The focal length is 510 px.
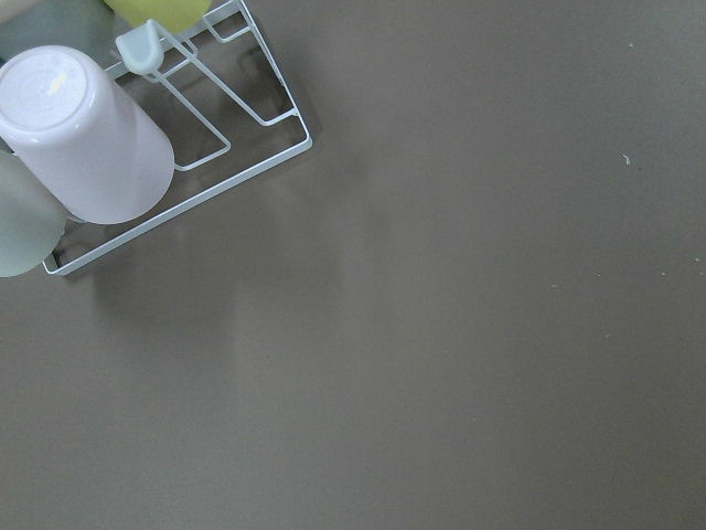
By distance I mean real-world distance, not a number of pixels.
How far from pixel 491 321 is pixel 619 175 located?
140mm

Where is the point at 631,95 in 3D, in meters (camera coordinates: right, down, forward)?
(0.203, -0.126, 0.373)

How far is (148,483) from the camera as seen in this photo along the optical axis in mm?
382

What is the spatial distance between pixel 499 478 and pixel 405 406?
0.08m

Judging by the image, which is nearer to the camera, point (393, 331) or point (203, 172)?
point (393, 331)

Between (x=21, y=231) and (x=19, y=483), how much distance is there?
21.9 cm

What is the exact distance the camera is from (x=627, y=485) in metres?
0.35

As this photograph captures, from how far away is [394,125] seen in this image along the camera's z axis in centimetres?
38.9

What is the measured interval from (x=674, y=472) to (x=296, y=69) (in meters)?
0.40

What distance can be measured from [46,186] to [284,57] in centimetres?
20.5

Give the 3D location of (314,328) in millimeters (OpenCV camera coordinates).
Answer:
(-29, 45, 381)

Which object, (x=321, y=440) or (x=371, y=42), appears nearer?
(x=321, y=440)

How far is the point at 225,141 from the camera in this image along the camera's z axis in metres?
0.38

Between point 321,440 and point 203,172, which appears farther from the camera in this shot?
point 203,172

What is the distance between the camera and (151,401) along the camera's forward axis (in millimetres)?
388

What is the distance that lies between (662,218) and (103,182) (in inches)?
14.37

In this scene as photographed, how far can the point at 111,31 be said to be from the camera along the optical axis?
325 mm

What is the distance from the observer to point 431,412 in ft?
1.20

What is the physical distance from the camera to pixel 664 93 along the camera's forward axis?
0.37m

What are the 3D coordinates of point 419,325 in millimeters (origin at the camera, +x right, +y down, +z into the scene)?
(48, 42, 373)

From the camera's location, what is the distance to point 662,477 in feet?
1.13
